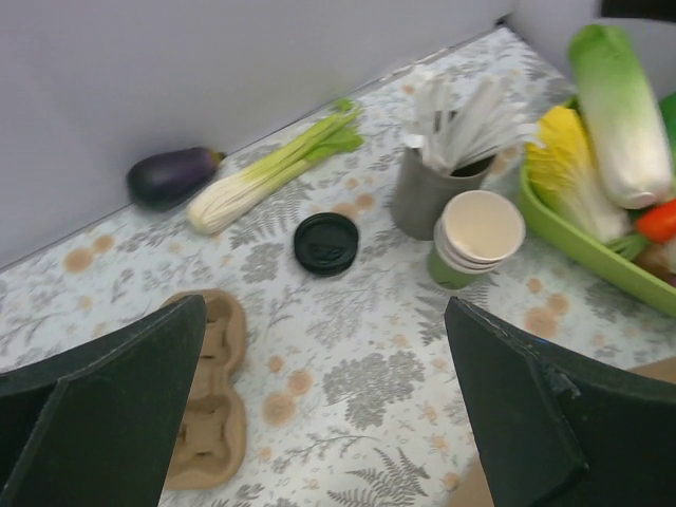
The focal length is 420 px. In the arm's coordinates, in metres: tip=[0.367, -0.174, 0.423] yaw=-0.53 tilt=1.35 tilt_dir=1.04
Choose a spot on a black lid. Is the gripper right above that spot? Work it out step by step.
Black lid: at (327, 237)
Spot straight below the gripper: (317, 420)
Error right in the image ≈ 0.009 m
Error up in the image ≈ 0.237 m
Image right, in the arm's axes = (cos(yaw), sin(yaw)) = (cos(-0.53), sin(-0.53)) = (0.863, -0.506)
Image up, in the arm's axes = (-sin(yaw), cos(yaw)) = (0.506, 0.863)
Move = error right × image right + error up × image up = 0.009 × (0.863, -0.506) + 0.237 × (0.506, 0.863) = (0.128, 0.200) m
New position = tip + move = (0.367, -0.174) + (0.128, 0.200) = (0.495, 0.026) m
Distance to move = √(0.128² + 0.200²) = 0.237 m
Lined up (within 0.02 m)? 0.237 ≥ 0.02, so no
